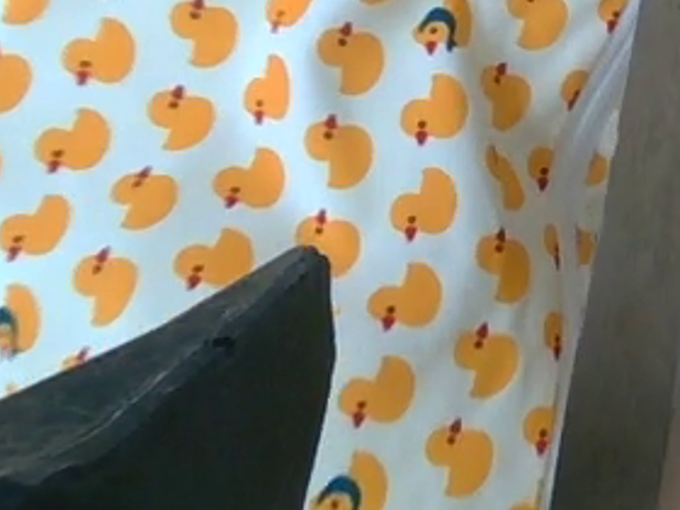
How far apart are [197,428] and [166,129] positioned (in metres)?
0.160

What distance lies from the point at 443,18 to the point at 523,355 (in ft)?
0.264

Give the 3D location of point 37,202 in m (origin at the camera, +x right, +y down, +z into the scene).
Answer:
(-0.066, -0.013, 0.259)

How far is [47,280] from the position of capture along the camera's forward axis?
25.2 centimetres

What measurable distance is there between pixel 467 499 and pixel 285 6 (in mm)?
119

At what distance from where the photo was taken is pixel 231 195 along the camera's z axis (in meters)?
0.248

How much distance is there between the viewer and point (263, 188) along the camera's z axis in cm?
24.8

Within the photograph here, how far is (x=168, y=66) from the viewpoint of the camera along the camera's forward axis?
0.258 metres

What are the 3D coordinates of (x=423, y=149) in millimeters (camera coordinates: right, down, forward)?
(19, -24, 240)

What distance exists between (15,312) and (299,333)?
13.7cm

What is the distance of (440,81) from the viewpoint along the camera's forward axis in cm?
24.0

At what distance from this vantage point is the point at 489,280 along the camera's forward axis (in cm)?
23.4

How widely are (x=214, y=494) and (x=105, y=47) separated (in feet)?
0.572

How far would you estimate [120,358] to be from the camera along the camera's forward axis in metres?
0.113

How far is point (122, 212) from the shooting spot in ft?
0.824

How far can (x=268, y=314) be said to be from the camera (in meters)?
0.123

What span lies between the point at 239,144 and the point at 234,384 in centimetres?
14.4

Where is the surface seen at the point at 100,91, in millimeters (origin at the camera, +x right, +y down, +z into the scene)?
(-54, -39, 261)
